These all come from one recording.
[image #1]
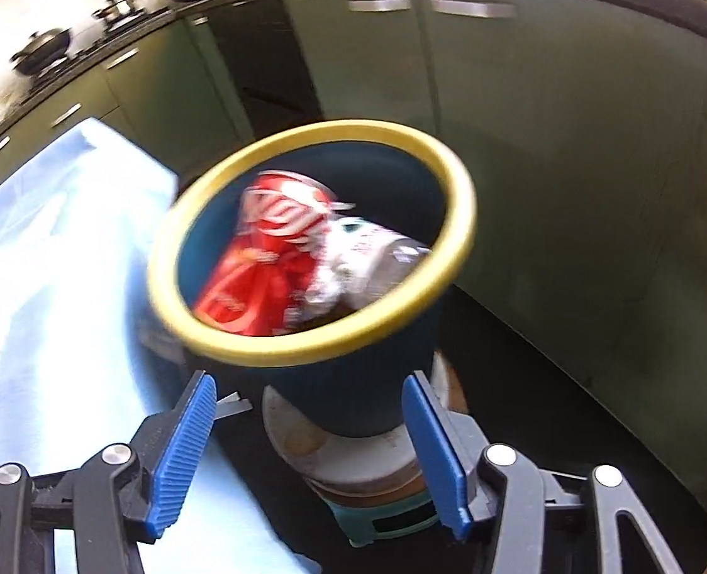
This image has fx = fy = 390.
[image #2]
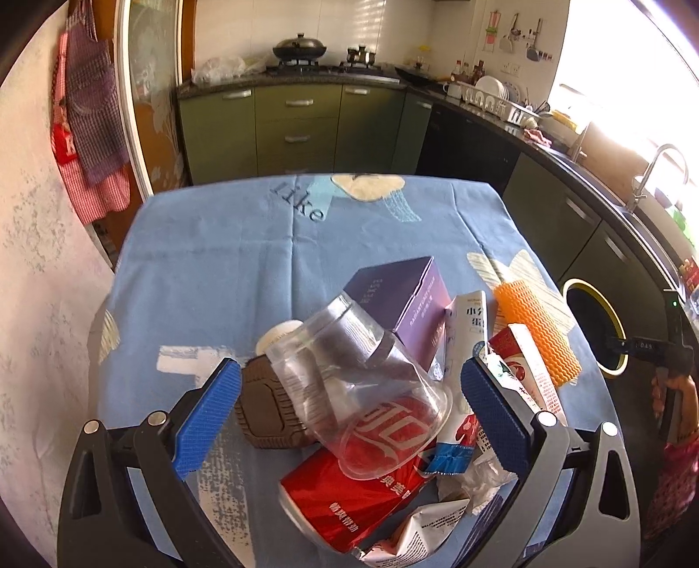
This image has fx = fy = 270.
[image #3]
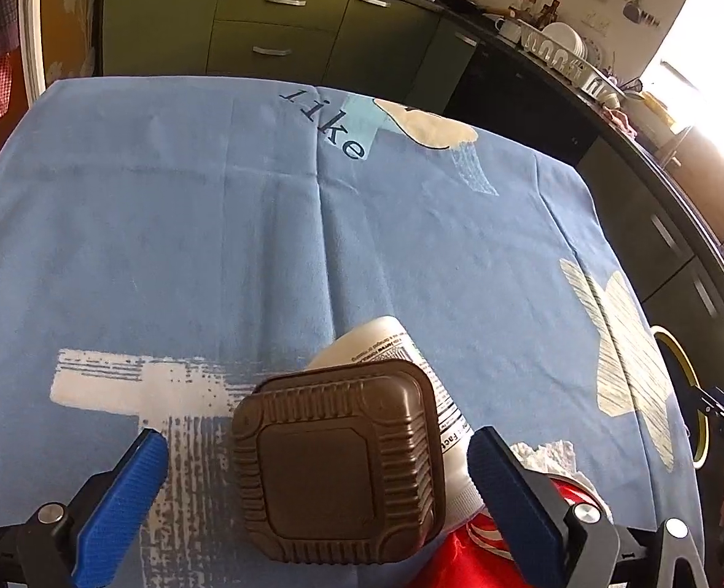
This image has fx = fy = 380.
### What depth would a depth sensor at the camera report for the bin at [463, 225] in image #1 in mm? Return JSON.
{"estimate_mm": 213}

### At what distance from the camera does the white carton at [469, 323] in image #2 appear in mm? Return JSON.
{"estimate_mm": 164}

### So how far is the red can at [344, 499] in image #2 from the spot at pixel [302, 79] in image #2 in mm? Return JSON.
{"estimate_mm": 1532}

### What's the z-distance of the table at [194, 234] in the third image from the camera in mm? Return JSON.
{"estimate_mm": 191}

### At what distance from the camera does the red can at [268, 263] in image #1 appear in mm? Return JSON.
{"estimate_mm": 229}

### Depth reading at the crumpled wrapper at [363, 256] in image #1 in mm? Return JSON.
{"estimate_mm": 262}

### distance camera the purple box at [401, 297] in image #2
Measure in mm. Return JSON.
{"estimate_mm": 173}

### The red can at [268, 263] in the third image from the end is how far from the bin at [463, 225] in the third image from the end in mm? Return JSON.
{"estimate_mm": 118}

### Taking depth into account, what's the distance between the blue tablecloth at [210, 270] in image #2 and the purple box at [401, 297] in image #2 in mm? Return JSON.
{"estimate_mm": 214}

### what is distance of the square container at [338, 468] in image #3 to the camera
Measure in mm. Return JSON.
{"estimate_mm": 98}

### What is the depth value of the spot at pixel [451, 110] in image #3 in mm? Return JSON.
{"estimate_mm": 1316}

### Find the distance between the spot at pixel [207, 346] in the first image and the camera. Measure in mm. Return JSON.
{"estimate_mm": 197}

